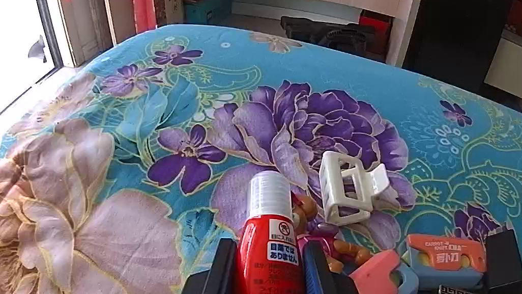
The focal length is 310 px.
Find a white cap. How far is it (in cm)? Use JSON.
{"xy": [270, 193], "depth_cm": 13.4}
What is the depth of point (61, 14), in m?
1.04
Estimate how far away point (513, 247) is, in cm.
17.1
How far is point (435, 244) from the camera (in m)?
0.20
